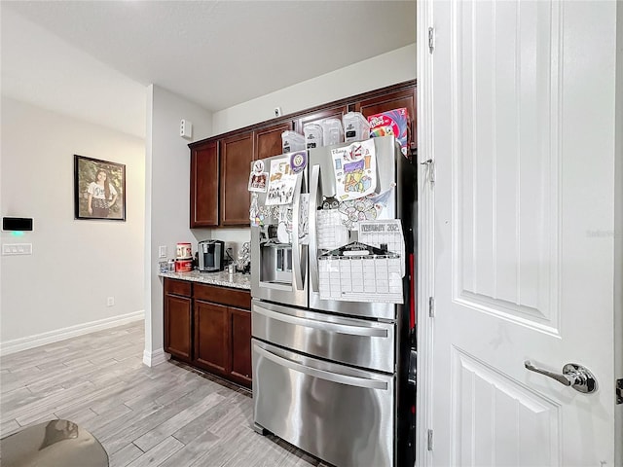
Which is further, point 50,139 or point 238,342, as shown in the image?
point 50,139

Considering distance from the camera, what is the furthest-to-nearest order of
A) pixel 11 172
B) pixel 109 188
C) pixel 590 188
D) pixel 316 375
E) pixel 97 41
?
1. pixel 109 188
2. pixel 11 172
3. pixel 97 41
4. pixel 316 375
5. pixel 590 188

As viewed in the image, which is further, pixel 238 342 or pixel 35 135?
pixel 35 135

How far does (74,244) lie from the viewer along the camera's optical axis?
3.51m

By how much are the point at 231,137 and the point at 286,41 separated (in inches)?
41.9

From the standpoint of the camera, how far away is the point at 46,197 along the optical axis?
10.7ft

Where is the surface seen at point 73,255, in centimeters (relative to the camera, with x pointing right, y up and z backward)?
(-311, -29, -350)

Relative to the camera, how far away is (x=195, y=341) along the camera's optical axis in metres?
2.57

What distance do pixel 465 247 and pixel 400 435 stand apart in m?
1.07

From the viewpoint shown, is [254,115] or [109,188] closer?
[254,115]

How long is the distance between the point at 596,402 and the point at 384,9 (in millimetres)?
2316

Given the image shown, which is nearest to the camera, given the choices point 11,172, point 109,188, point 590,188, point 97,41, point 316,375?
point 590,188

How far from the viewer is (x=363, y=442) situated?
4.49 ft

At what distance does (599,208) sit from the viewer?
604 mm

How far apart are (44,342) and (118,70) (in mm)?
3226

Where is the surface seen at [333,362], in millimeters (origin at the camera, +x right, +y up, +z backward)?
(118, -695, -1445)

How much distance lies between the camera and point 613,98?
1.91 ft

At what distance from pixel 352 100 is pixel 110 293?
4.13m

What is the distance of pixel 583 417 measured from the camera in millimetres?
638

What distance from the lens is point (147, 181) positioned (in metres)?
2.78

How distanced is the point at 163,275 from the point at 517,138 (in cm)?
301

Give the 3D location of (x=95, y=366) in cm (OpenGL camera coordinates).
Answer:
(-218, -134, -271)

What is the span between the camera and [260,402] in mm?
1757
